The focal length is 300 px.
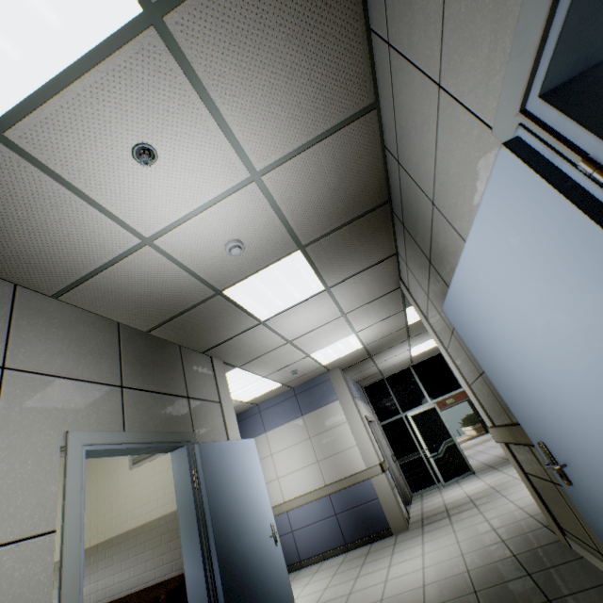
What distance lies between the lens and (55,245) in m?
2.14

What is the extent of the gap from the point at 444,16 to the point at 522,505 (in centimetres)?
589

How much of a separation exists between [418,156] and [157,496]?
4.84 meters

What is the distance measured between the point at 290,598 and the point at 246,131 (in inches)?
176

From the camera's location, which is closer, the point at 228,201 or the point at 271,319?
the point at 228,201

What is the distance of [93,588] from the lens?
12.5ft

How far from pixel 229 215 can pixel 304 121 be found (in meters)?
0.90

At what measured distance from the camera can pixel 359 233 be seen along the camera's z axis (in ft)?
10.6

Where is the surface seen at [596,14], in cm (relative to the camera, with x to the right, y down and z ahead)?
(76, -74, 78)

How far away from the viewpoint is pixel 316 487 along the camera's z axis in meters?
6.35

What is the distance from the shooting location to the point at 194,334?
3.76 m

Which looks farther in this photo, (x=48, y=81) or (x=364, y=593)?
(x=364, y=593)

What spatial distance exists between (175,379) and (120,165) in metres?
2.42

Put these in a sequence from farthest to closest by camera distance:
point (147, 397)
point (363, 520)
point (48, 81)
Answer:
point (363, 520) → point (147, 397) → point (48, 81)

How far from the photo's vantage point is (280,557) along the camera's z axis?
11.2 ft

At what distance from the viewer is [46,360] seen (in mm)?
2258

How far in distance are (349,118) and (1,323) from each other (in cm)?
282

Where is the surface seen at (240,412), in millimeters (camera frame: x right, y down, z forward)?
(-1522, 2773, 7551)

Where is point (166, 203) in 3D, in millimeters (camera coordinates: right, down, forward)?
(-974, -702, 2172)

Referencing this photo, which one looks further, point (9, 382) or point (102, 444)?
point (102, 444)

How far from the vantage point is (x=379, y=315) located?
5.34m

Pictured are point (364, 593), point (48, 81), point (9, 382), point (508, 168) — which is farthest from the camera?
point (364, 593)

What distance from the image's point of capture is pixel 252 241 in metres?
2.78
